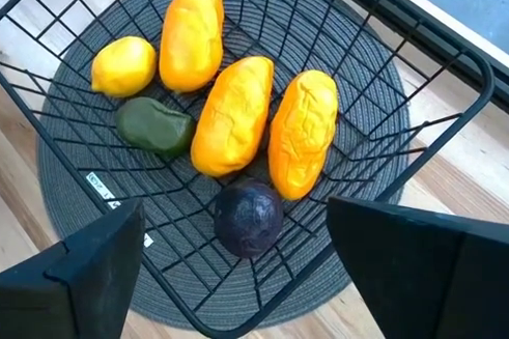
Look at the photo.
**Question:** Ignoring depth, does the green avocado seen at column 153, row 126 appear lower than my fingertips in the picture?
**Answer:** No.

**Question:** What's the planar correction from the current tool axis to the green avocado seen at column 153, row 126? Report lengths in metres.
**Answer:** Left by 0.056 metres / down by 0.028 metres.

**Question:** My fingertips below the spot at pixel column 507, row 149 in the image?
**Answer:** Yes.

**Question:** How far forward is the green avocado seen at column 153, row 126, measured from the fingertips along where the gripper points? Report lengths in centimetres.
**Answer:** 19.4 centimetres.

